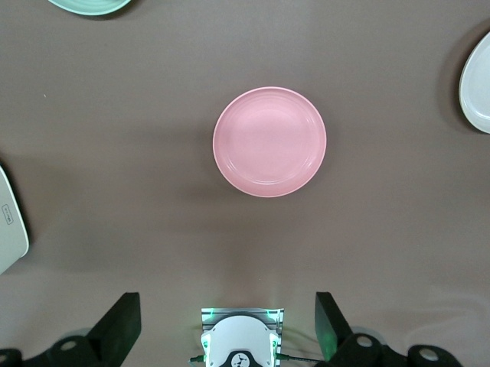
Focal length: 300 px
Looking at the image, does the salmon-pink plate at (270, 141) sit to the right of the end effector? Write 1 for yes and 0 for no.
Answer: 1
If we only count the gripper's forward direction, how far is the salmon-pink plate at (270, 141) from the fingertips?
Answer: around 38.7 centimetres
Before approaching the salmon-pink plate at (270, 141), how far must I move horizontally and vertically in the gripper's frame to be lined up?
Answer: right by 5.2 centimetres, then up by 11.1 centimetres
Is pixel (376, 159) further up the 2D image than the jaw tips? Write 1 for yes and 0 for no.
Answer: 1
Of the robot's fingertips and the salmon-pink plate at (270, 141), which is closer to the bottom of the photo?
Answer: the robot's fingertips
